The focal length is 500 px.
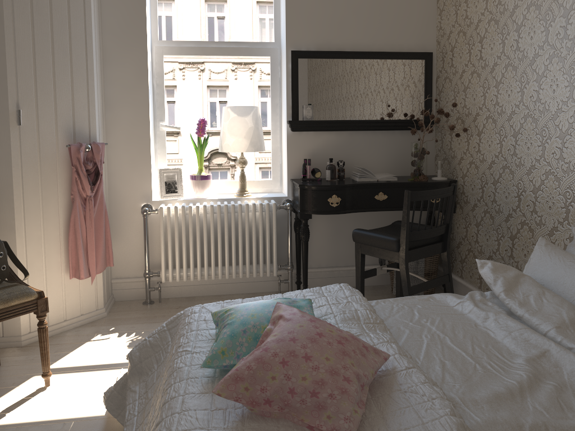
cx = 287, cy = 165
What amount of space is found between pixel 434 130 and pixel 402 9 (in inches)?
36.3

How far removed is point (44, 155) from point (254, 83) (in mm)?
1568

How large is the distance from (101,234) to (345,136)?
179 cm

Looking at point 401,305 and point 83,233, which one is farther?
point 83,233

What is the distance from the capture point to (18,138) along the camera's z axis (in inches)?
107

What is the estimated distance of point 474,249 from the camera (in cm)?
319

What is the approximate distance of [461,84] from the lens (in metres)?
3.31

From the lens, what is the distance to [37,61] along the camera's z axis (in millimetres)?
2772

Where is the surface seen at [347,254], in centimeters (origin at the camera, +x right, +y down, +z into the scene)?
(45, 66, 369)

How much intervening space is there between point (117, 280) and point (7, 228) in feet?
3.05

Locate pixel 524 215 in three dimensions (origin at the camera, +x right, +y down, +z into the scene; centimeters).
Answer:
(128, 27, 268)

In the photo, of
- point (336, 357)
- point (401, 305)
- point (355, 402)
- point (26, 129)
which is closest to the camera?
point (355, 402)

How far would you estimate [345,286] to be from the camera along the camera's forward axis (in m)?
2.03

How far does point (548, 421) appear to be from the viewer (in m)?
1.18

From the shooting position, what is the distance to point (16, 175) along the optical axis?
8.86 feet

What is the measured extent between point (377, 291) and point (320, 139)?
1.18m

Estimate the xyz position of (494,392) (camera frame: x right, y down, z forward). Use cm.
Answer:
(55, 60, 131)

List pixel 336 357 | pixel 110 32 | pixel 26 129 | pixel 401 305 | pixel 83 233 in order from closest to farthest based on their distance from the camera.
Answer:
pixel 336 357
pixel 401 305
pixel 26 129
pixel 83 233
pixel 110 32

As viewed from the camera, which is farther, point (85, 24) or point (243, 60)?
point (243, 60)

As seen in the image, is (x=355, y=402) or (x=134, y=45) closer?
(x=355, y=402)

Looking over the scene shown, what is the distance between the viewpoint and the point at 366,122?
357 centimetres

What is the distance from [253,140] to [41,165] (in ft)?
4.39

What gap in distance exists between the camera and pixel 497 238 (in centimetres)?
293
